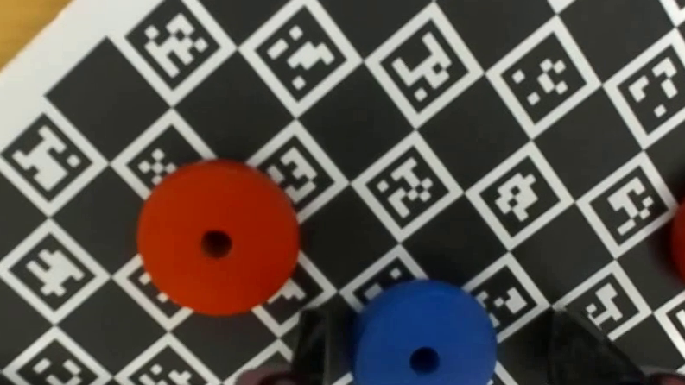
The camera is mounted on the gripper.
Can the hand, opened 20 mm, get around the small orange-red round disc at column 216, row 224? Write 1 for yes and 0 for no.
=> 0
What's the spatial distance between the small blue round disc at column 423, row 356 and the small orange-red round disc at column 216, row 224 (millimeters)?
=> Straight line: 63 mm.
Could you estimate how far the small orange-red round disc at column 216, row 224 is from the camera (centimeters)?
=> It's roughly 14.3 cm from the lens.
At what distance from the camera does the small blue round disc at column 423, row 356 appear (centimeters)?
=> It's about 16.4 cm away.
